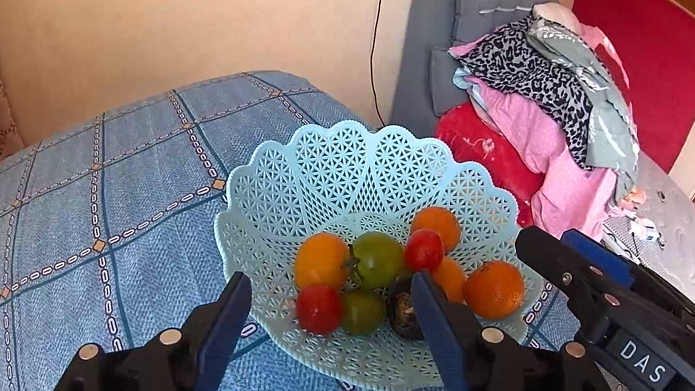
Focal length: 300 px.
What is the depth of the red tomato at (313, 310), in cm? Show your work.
Actual size ≈ 2.6 cm
Opposite edges: (295, 310), (343, 310)
Apparent size = 343 − 295 = 48 px
Depth = focal length × actual size / apparent size = 300 × 2.6 / 48 = 16.2 cm
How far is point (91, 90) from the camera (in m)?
0.738
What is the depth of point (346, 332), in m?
0.170
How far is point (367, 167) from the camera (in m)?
0.267
